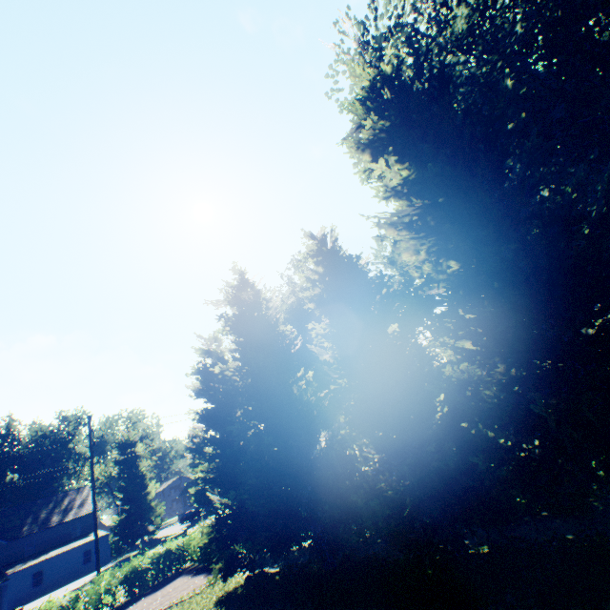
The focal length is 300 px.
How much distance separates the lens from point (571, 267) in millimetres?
6602

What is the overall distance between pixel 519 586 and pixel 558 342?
5.60m

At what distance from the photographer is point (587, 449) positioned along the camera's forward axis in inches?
231

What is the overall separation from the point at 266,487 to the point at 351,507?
3.59 m

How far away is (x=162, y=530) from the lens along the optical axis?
58406mm

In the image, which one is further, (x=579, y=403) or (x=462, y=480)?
(x=462, y=480)

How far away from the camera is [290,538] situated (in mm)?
10977

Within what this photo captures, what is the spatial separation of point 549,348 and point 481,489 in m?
4.06

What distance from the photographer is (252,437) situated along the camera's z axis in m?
12.6

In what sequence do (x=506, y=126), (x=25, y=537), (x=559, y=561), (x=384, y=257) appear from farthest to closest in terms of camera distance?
(x=25, y=537), (x=384, y=257), (x=506, y=126), (x=559, y=561)

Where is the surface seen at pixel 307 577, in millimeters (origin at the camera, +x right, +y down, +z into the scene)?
(92, 10539, 11812)

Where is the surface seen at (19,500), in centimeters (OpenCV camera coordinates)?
(-4879, 3347, 5212)

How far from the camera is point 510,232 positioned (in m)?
8.12

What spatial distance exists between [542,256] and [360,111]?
7261 mm

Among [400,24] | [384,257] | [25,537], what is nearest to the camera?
[400,24]

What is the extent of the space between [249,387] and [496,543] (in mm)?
9797

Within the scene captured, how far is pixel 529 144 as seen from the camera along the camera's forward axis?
7.39 m

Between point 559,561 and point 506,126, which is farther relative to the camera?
point 506,126

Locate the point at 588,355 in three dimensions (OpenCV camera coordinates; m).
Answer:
(6.51, 1.17, 7.00)

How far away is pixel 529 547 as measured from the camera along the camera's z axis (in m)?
8.14

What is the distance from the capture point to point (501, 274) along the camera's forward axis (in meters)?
7.18

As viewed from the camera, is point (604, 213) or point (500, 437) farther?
point (604, 213)

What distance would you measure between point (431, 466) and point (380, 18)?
2160 centimetres
